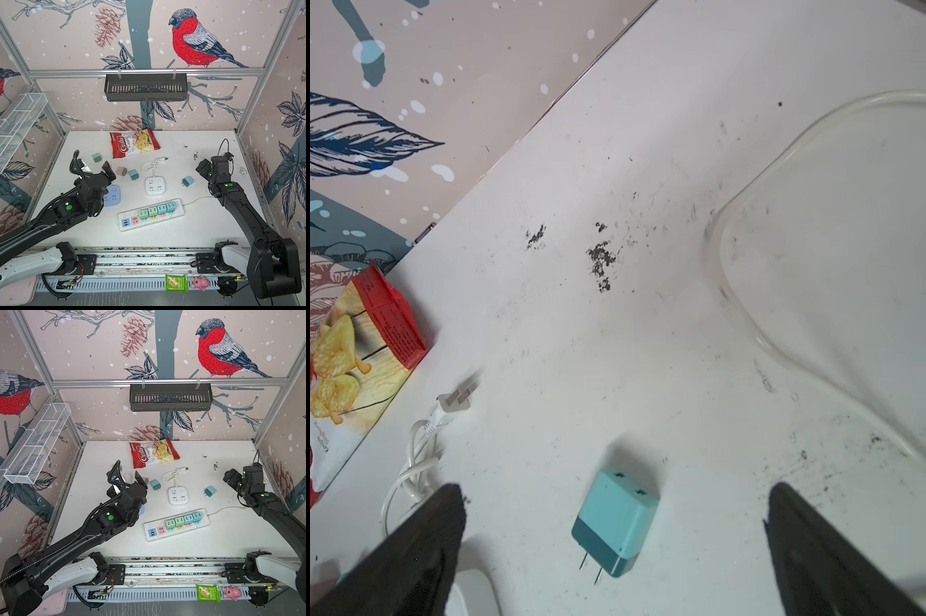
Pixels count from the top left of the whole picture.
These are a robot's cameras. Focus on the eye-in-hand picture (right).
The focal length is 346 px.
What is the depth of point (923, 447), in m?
0.176
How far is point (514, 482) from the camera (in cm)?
28.9
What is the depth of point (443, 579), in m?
0.083
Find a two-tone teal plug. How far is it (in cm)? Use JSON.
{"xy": [615, 526], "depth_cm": 21.1}
